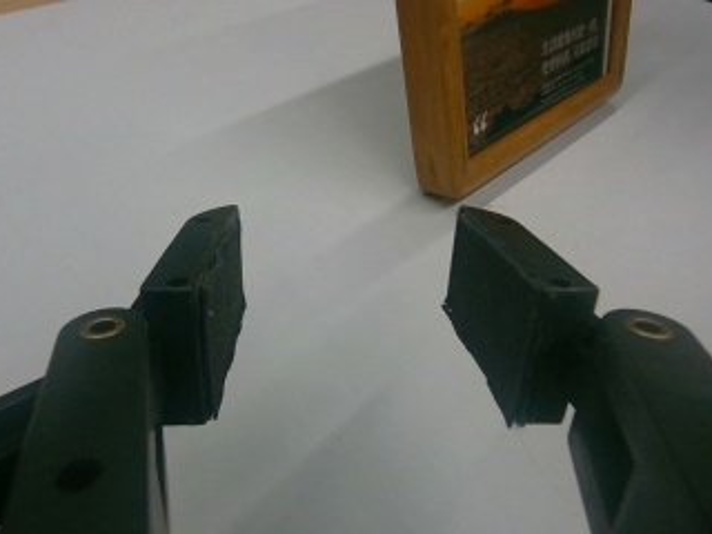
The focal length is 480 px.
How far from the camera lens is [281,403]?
0.481 ft

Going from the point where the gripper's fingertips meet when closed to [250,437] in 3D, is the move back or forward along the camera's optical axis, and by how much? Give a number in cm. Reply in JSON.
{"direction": "forward", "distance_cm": 3.0}

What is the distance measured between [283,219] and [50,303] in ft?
0.303

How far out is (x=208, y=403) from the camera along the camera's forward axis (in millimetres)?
81

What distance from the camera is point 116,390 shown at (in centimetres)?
6.0

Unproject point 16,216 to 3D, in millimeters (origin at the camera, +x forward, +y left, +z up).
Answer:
(179, 134, 20)

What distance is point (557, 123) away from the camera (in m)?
0.256

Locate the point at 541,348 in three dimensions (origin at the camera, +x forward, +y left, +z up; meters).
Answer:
(0.082, -0.030, -0.013)

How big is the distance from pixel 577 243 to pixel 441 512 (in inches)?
5.41

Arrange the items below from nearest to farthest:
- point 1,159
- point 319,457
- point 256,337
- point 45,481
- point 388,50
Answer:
point 45,481
point 319,457
point 256,337
point 1,159
point 388,50

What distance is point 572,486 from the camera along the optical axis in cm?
14.4

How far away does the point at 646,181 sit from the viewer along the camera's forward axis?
26.2 cm

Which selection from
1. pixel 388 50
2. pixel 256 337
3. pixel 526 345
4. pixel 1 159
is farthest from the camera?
pixel 388 50

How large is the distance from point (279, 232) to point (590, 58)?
7.74 inches

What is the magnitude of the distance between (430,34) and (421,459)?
146mm

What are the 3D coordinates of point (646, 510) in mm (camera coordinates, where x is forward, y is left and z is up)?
(57, -33, -28)

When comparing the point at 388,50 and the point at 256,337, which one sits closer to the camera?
the point at 256,337

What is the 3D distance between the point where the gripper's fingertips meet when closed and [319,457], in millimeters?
66

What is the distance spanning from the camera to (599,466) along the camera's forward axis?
7.1 cm

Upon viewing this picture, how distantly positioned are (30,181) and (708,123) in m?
0.382

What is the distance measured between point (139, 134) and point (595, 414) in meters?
0.223

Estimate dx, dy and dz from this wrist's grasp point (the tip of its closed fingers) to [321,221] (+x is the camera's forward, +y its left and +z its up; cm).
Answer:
(9.7, 1.1, 1.5)

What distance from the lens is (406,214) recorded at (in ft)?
0.707

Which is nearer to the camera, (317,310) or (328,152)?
(317,310)

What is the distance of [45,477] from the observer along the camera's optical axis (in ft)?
0.155

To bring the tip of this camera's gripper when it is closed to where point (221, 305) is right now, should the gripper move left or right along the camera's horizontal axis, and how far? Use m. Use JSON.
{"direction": "left", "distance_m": 0.021}
